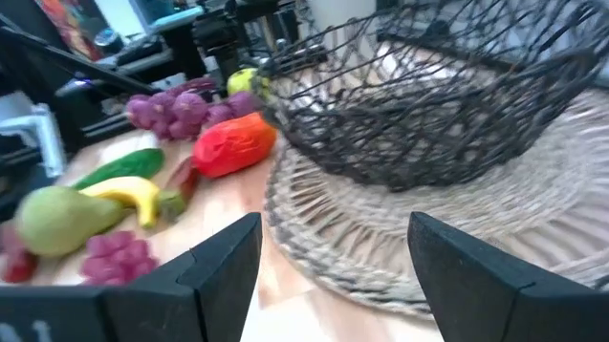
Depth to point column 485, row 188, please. 26 centimetres
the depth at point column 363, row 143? 23 centimetres
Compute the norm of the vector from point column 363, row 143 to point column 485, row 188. 12 centimetres
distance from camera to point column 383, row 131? 21 centimetres
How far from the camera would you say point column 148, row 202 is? 35 centimetres
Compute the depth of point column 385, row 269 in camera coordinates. 22 centimetres
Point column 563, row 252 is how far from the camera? 20 centimetres
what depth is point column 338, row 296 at 22 centimetres
